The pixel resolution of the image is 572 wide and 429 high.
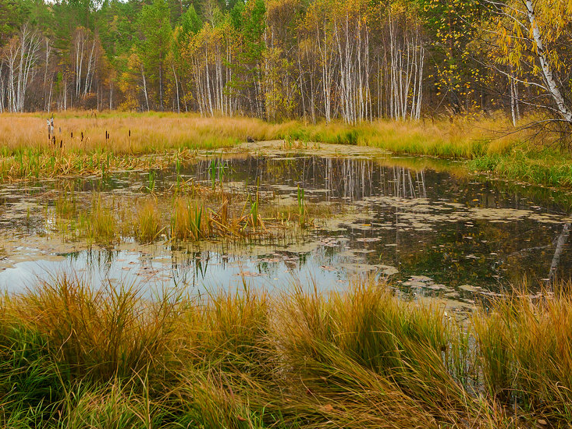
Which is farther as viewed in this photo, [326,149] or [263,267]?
[326,149]

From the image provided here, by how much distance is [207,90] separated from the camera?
1594 inches

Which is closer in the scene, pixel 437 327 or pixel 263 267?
pixel 437 327

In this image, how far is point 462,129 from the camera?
610 inches

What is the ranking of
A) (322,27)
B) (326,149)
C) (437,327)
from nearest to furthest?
1. (437,327)
2. (326,149)
3. (322,27)

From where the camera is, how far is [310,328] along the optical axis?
2.59m

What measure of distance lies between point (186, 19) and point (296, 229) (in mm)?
41122

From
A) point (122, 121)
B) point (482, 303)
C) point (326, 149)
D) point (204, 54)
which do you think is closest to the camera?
point (482, 303)

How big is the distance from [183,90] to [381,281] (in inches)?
1817

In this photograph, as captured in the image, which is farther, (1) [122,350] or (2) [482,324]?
(2) [482,324]

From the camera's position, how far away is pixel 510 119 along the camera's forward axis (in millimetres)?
16445

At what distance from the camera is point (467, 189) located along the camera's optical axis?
923cm

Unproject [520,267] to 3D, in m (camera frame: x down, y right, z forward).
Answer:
(0.46, 2.08, 4.70)

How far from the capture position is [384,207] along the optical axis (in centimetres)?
743

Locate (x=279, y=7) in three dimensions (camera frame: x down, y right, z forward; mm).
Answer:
(-13431, -455, 30283)

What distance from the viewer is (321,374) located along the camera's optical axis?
2.41 metres

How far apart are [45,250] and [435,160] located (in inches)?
465

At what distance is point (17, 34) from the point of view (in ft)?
126

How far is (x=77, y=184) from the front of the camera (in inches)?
347

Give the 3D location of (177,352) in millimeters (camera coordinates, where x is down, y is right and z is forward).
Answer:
(682, -542, 2338)

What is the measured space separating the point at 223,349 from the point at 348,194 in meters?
6.29

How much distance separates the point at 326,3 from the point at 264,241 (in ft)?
92.6

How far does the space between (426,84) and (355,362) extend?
116 ft
